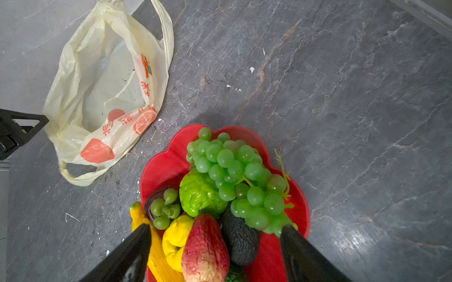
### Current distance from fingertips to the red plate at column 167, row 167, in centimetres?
The straight-line distance between the gripper tips and the red plate at column 167, row 167 is 19.6 centimetres.

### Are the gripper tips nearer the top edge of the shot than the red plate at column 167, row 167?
No.

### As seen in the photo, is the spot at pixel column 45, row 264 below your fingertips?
Yes.

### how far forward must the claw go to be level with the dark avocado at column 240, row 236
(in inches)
The axial distance from the jaws to the dark avocado at column 240, row 236 is 2.2 inches.

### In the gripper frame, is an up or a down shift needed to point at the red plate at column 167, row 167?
To aim directly at the red plate at column 167, row 167, the end effector must shift, in its own frame, down.

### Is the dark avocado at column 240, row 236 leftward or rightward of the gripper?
With the gripper as reference, the dark avocado at column 240, row 236 sits to the right.

